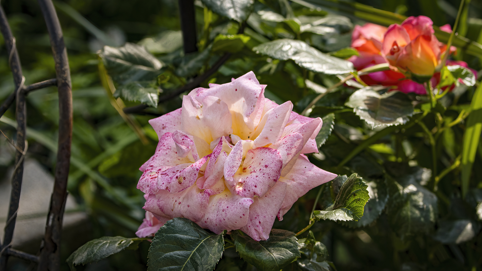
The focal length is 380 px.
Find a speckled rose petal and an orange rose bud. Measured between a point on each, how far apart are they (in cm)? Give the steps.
Speckled rose petal: pixel (302, 182), depth ≈ 17.1 cm
Orange rose bud: pixel (412, 48), depth ≈ 22.6 cm
Difference across the image ≈ 10.3 cm
Depth difference = 22.6 - 17.1 = 5.5 cm
Total distance = √(difference across the image² + depth difference²) = √(10.3² + 5.5²) = 11.7 cm
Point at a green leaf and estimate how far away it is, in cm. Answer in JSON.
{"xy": [304, 56], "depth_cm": 23.0}
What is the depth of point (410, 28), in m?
0.24
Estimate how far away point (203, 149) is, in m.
0.18
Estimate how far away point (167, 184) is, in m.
0.16
